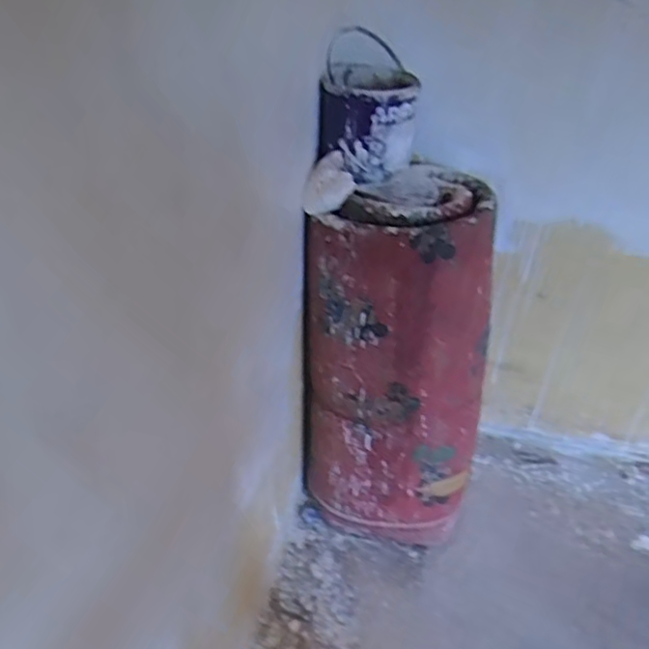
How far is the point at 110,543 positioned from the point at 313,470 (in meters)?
1.029

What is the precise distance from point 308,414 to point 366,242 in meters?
0.492

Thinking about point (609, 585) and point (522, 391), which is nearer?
point (609, 585)

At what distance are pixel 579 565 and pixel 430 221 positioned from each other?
3.219 ft

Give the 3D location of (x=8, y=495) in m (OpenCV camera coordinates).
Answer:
(-1.068, 0.579, 2.116)

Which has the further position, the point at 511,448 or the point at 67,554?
the point at 67,554

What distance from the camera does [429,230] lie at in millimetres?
1055

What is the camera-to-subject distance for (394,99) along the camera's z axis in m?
1.099

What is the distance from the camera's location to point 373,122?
44.14 inches

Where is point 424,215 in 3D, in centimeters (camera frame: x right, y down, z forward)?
(17.6, -19.1, 110.0)

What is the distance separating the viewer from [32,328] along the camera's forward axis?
6.879 ft

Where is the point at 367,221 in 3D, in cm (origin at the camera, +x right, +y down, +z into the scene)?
(7.7, -18.5, 112.7)

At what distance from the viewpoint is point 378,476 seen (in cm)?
140.1

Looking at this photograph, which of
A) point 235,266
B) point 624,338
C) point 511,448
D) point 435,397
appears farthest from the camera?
point 511,448

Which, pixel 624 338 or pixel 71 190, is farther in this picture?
pixel 71 190

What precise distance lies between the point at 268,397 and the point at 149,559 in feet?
2.304

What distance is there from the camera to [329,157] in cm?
118.3

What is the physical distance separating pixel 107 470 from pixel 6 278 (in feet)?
2.405

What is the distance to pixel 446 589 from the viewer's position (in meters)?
1.483

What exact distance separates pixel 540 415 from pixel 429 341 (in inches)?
25.90

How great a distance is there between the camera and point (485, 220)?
1.109 metres

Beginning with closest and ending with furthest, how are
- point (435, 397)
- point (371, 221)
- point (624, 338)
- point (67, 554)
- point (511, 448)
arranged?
point (371, 221), point (435, 397), point (624, 338), point (511, 448), point (67, 554)

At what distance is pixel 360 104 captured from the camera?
109.5cm
